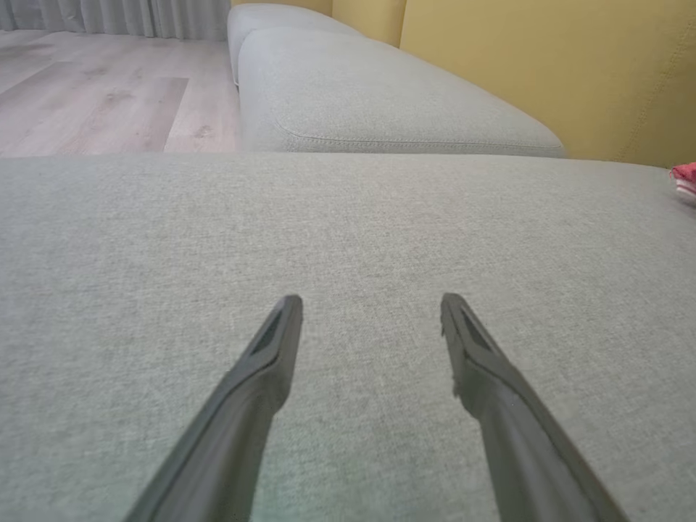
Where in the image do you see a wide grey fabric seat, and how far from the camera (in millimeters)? (370,217), 230 mm
